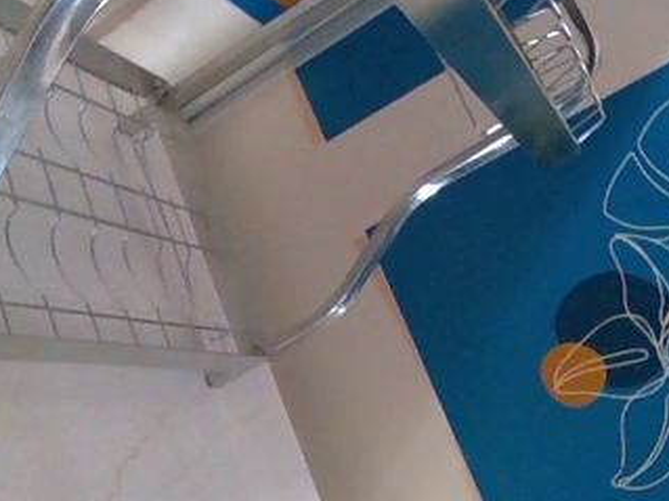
Depth to point 34,223, please.
[1] 16.5 centimeters [2] 102.9 centimeters [3] 30.4 centimeters [4] 55.9 centimeters
-> 4
depth from camera for point 32,468
[1] 29.5 centimeters [2] 49.7 centimeters
-> 2
Find the distance between point 277,32 and the camera.
[1] 189.1 centimeters [2] 43.8 centimeters [3] 91.0 centimeters
-> 3
distance camera point 378,47
[1] 247.5 centimeters [2] 91.0 centimeters [3] 408.3 centimeters [4] 150.1 centimeters
-> 2
Say the depth of point 401,275.
[1] 86.2 centimeters [2] 120.8 centimeters [3] 61.5 centimeters
-> 1
What's the distance to point 324,198 from the camera position?
[1] 159.5 centimeters [2] 91.3 centimeters
-> 2
